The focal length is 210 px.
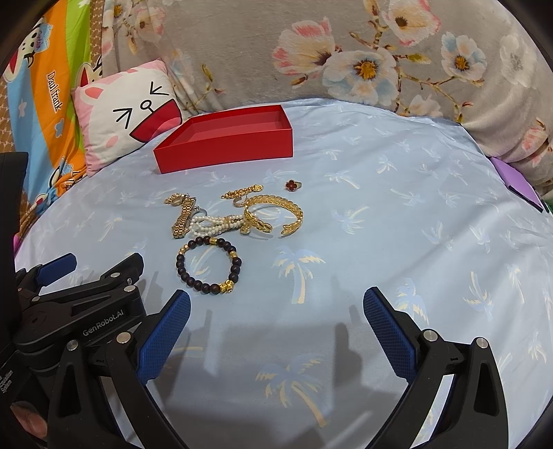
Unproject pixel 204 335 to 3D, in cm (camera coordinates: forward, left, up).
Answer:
(13.2, 5.1, -7.3)

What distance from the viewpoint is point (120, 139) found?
43.8 centimetres

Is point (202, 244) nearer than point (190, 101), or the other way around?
point (202, 244)

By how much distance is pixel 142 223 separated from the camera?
23.3cm

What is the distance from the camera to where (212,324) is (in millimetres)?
139

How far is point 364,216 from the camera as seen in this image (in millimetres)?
217

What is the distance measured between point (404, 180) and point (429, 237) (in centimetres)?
12.3

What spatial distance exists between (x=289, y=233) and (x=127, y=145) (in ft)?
1.861

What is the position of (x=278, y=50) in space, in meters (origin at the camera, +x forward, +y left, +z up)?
(0.436, -0.003, 0.504)

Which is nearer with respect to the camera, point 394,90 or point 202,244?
point 202,244

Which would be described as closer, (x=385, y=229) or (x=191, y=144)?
(x=385, y=229)

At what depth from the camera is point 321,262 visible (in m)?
0.176

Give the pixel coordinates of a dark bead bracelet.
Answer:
(208, 265)

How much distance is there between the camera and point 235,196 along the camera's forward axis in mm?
258

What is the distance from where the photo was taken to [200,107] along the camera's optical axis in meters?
0.620

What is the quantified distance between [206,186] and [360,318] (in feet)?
0.822

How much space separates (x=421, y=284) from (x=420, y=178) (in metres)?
0.211

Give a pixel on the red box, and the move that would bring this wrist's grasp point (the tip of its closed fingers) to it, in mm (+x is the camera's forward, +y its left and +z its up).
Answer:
[225,140], offset (180, 84, 182)

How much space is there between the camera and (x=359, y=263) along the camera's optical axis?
0.171 metres
